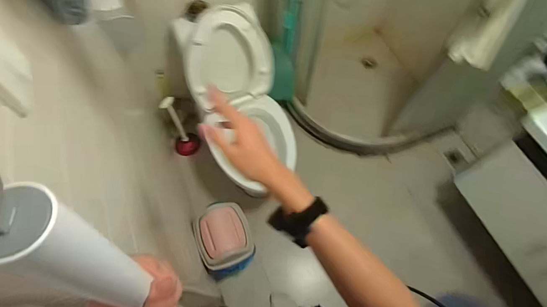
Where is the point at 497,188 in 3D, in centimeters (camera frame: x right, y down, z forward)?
(86.7, 13.7, 121.5)

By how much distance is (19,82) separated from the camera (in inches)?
13.47

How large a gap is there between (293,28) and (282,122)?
1.465 ft

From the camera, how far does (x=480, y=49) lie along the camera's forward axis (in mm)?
1115

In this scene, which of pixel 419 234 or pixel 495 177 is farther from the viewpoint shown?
pixel 419 234

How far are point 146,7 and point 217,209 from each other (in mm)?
856

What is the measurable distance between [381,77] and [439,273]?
1.134m

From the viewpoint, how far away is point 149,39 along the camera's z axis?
1.261 metres

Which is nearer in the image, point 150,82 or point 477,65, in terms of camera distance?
point 477,65

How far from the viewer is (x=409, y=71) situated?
73.58 inches

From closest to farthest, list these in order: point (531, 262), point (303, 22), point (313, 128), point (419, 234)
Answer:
point (531, 262) → point (303, 22) → point (419, 234) → point (313, 128)

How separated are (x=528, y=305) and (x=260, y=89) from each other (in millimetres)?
1388

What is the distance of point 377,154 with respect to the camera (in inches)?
68.19

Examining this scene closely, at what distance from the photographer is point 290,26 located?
4.799 feet

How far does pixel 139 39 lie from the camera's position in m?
1.230

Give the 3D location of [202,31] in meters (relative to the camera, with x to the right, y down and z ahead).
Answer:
(-0.268, -0.465, 1.190)

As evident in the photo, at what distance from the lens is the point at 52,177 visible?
1.187ft

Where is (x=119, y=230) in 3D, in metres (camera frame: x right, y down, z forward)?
(-0.250, 0.126, 0.510)

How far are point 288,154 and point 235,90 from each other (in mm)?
385

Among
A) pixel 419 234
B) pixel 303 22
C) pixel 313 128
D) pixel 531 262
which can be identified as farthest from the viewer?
pixel 313 128

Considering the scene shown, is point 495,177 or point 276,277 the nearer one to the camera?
point 495,177

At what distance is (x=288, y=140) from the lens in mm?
1408

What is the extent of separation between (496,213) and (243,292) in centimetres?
112.0
